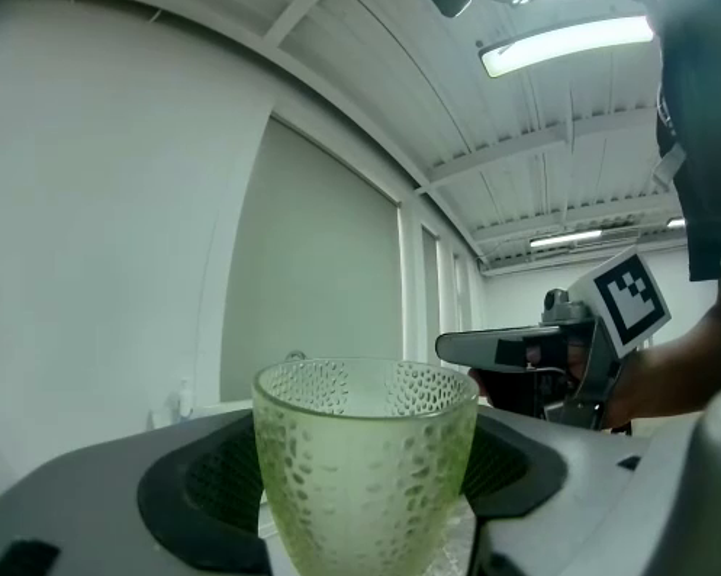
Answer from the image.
Operator: what is distance of the point at x=483, y=190 to the camera
Robot: About 2.46 m.
Operator: How far away does the point at x=318, y=254 sit from the point where this was shot?
Robot: About 1.39 m.
Operator: Camera-to-point at x=419, y=155 range?
Robot: About 2.06 m.
Operator: Could you estimate how far the point at x=546, y=285 is from the camera?
Robot: About 3.55 m.
Operator: How much further from the camera does the point at x=354, y=306 appear to be than the point at x=199, y=395?
Robot: About 0.93 m.
Operator: depth of the point at x=213, y=309
Robot: About 0.74 m.
